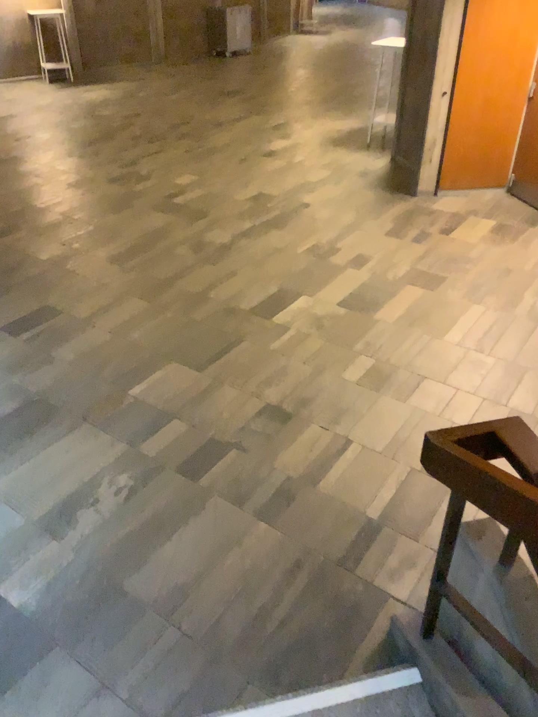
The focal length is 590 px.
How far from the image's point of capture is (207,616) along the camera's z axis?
2309 millimetres

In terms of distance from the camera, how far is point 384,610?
2330 millimetres

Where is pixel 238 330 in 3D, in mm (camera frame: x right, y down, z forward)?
(-201, -137, 4031)

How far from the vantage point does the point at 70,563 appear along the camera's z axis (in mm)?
2508

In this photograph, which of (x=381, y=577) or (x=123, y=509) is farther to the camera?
(x=123, y=509)

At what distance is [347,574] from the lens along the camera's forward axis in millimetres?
2469

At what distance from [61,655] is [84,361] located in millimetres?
1918

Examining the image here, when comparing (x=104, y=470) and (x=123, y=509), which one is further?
(x=104, y=470)

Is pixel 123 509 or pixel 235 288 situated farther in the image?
pixel 235 288

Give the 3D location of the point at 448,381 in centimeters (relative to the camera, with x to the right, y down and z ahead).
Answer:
(108, 18, 356)

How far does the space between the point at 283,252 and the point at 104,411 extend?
2267mm

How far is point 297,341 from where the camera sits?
3922mm

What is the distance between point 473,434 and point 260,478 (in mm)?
1388

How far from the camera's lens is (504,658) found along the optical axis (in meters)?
1.54

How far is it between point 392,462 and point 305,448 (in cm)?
45

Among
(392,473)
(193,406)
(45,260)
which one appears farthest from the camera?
(45,260)

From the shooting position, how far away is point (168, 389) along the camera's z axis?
350cm

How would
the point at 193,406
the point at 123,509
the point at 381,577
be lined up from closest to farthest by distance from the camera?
the point at 381,577
the point at 123,509
the point at 193,406

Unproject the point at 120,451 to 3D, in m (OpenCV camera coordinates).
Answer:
(-0.76, 0.52, 3.07)

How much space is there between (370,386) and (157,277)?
79.9 inches

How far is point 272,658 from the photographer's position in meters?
2.17

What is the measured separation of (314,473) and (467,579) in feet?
3.50

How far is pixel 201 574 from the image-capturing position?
246cm
